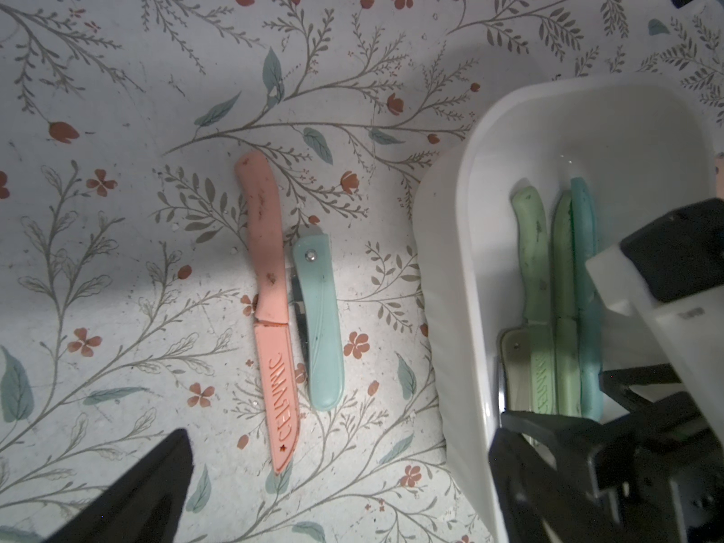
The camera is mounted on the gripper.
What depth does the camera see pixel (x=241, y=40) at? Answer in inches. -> I'd say 6.2 in.
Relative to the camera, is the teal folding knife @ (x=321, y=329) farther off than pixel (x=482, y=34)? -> No
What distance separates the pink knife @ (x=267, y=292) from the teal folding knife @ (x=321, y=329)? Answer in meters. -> They're about 0.036 m apart.
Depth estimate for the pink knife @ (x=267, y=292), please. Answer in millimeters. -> Somewhere near 162 mm.
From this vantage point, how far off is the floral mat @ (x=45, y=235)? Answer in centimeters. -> Looks like 13.5 cm.
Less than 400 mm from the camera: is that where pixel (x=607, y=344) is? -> Yes
